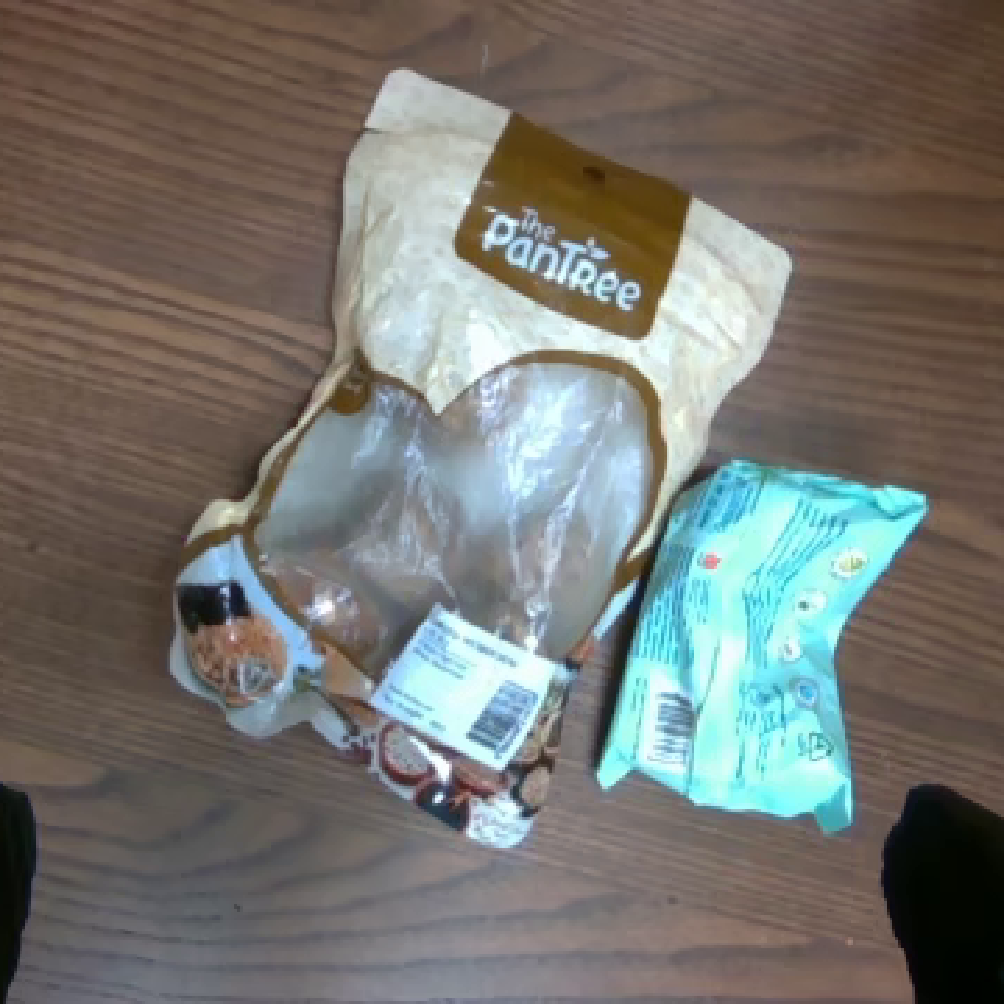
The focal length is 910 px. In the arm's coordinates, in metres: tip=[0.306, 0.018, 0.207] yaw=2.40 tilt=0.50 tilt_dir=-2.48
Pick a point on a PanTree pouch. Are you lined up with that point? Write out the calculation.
PanTree pouch: at (402, 584)
Spot straight below the gripper: (390, 637)
Offset right in the image ≈ 0.004 m
Offset up in the image ≈ 0.015 m
Image right, in the arm's axes = (cos(yaw), sin(yaw)) = (cos(2.40), sin(2.40)) = (-0.737, 0.675)
Image up, in the arm's axes = (-sin(yaw), cos(yaw)) = (-0.675, -0.737)
Move = offset right × image right + offset up × image up = 0.004 × (-0.737, 0.675) + 0.015 × (-0.675, -0.737) = (-0.013, -0.008) m
New position = tip + move = (0.306, 0.018) + (-0.013, -0.008) = (0.293, 0.010) m
Distance to move = √((-0.013)² + (-0.008)²) = 0.015 m
Lined up (within 0.02 m)? 0.015 < 0.02, so yes
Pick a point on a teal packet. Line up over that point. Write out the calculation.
Teal packet: at (787, 539)
Spot straight below the gripper: (390, 637)
Offset right in the image ≈ 0.125 m
Offset up in the image ≈ 0.031 m
Image right, in the arm's axes = (cos(yaw), sin(yaw)) = (cos(2.40), sin(2.40)) = (-0.737, 0.675)
Image up, in the arm's axes = (-sin(yaw), cos(yaw)) = (-0.675, -0.737)
Move = offset right × image right + offset up × image up = 0.125 × (-0.737, 0.675) + 0.031 × (-0.675, -0.737) = (-0.113, 0.062) m
New position = tip + move = (0.306, 0.018) + (-0.113, 0.062) = (0.193, 0.080) m
Distance to move = √((-0.113)² + 0.062²) = 0.129 m
Lined up already (within 0.02 m)? 0.129 ≥ 0.02, so no
